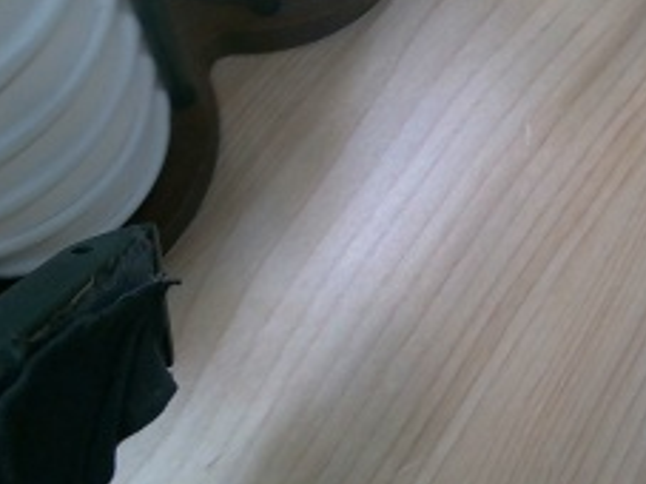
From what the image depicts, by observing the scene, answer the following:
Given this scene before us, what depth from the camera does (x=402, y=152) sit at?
6.85 inches

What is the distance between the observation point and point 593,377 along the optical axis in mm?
148

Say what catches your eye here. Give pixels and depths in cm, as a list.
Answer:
- cup rack [192,163]: 16.5 cm

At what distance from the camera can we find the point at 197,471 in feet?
0.48

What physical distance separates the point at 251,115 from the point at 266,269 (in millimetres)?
47

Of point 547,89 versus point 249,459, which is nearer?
point 249,459

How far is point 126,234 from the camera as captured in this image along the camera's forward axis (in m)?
0.09

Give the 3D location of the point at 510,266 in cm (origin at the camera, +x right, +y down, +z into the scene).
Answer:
(5.0, 0.6, 16.0)

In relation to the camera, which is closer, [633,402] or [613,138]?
[633,402]

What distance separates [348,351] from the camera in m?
0.15

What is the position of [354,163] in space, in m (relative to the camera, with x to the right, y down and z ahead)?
(0.009, -0.022, 0.173)

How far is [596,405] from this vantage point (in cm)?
14.5

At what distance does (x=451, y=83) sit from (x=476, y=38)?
0.065 ft

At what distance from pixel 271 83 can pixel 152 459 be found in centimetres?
10.5

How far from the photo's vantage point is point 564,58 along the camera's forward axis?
18.4 centimetres

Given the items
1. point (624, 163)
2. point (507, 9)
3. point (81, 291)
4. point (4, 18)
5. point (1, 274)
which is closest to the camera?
point (81, 291)

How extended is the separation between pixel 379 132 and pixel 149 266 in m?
0.10

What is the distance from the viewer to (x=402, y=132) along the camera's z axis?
17.7 centimetres
